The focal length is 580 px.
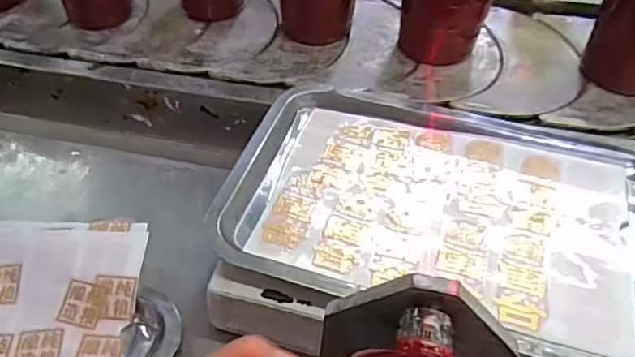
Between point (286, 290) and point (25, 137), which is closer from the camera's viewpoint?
point (286, 290)

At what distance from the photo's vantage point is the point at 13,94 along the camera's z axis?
1.883 feet

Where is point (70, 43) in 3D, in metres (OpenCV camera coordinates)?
(-0.259, -0.142, 0.591)

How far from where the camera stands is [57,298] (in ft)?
1.330

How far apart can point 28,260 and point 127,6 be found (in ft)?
1.090

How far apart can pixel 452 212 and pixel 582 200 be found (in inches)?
3.80

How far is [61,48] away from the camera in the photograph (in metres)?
0.582

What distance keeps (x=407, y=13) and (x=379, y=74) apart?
0.062 meters

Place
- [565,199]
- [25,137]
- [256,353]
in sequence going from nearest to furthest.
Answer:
[256,353], [565,199], [25,137]

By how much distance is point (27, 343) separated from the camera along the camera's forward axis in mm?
384

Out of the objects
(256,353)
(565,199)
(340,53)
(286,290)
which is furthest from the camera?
(340,53)

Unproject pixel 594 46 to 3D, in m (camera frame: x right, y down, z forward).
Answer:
(0.254, -0.121, 0.577)

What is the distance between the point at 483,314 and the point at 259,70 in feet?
1.162

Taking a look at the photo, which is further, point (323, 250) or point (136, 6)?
point (136, 6)

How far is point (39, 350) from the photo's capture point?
38.1 centimetres

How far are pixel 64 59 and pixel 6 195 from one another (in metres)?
0.158

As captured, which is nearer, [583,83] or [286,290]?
[286,290]

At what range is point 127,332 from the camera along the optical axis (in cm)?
39.2

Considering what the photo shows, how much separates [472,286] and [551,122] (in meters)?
0.224

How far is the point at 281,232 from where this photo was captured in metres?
0.409

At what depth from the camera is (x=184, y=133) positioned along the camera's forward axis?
0.565 metres

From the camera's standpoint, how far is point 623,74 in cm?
57.2

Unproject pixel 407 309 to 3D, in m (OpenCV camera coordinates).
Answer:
(0.043, 0.064, 0.289)
